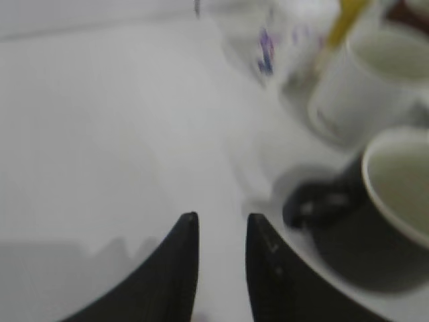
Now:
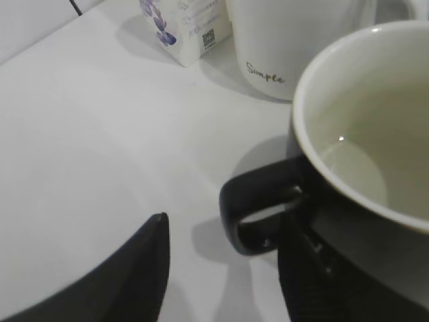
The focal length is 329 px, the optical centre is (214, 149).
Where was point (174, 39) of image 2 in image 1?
[271, 72]
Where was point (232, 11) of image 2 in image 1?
[324, 73]
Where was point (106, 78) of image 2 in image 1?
[207, 74]
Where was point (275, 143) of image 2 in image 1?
[316, 168]
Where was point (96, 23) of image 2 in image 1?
[207, 28]
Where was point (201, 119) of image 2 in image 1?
[269, 132]
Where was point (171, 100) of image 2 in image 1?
[252, 110]
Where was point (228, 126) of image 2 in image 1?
[287, 144]
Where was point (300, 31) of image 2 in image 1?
[365, 106]
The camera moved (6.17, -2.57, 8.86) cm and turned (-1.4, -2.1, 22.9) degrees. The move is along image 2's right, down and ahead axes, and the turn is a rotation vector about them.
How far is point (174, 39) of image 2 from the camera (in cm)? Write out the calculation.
In image 1: (271, 72)
Lens distortion: small
With the camera's turn undone = (271, 72) rotated by (1.4, 2.1, -22.9) degrees = (247, 45)
Parallax in x = 247 - 174 = 73 px
Pixels from centre = 247 - 214 = 33 px
Depth = (focal length * move right - pixels from centre * move ahead) / parallax = (329 * 6.17 - 33 * 8.86) / 73 = (2029.93 - 292.38) / 73 = 1737.55 / 73 = 23.8 cm
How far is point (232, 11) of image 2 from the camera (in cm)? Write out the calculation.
In image 1: (324, 73)
Lens distortion: small
With the camera's turn undone = (324, 73) rotated by (1.4, 2.1, -22.9) degrees = (297, 24)
Parallax in x = 297 - 232 = 65 px
Pixels from centre = 297 - 214 = 83 px
Depth = (focal length * move right - pixels from centre * move ahead) / parallax = (329 * 6.17 - 83 * 8.86) / 65 = (2029.93 - 735.38) / 65 = 1294.55 / 65 = 19.9 cm
